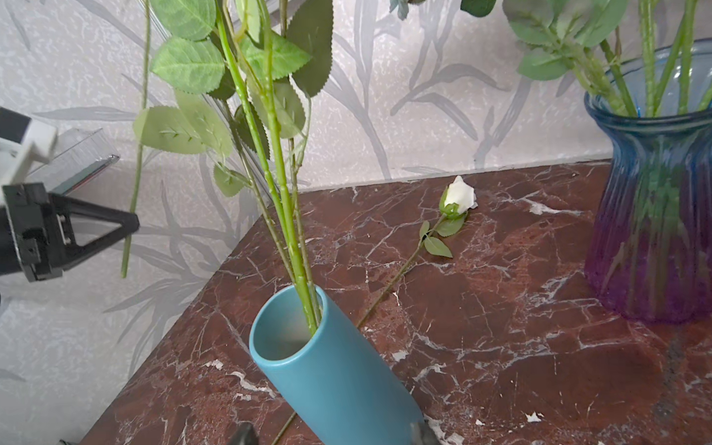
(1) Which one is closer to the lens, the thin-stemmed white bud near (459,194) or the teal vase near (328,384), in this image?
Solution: teal vase
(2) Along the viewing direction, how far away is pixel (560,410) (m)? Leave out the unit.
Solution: 0.330
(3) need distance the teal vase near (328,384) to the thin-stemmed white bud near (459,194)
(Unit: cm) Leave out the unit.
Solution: 40.2
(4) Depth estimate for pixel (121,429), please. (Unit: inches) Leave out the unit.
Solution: 21.3
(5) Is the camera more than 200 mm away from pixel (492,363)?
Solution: yes
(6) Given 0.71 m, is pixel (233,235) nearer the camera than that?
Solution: no
